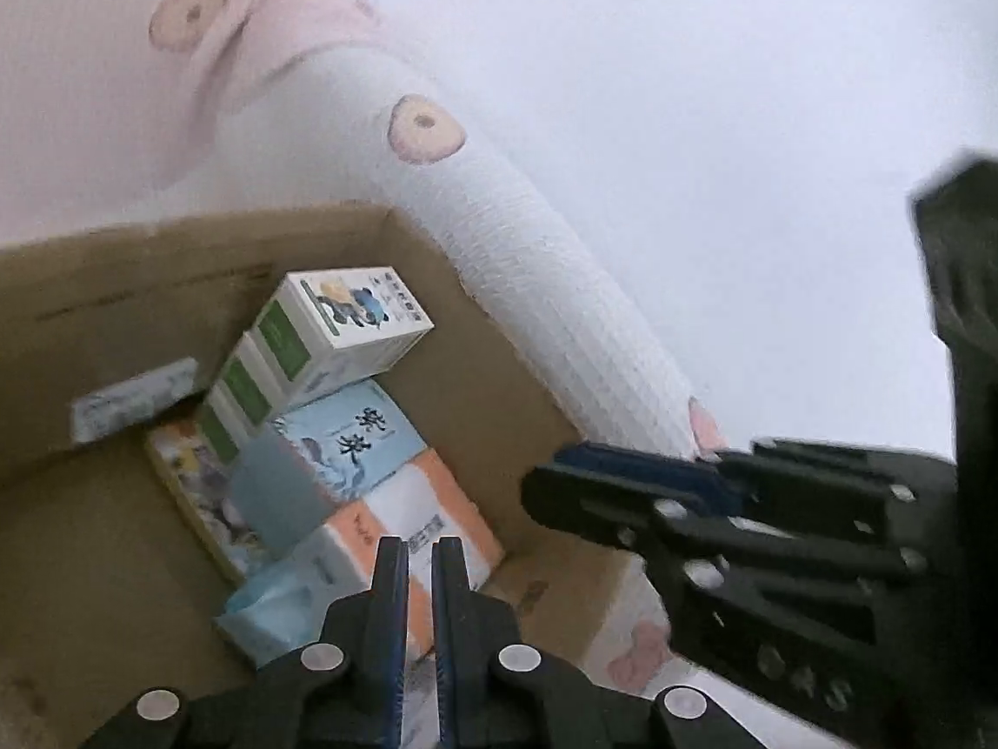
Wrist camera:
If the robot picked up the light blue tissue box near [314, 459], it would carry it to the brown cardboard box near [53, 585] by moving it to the left in the frame.
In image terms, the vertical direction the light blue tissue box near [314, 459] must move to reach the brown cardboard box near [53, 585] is down.
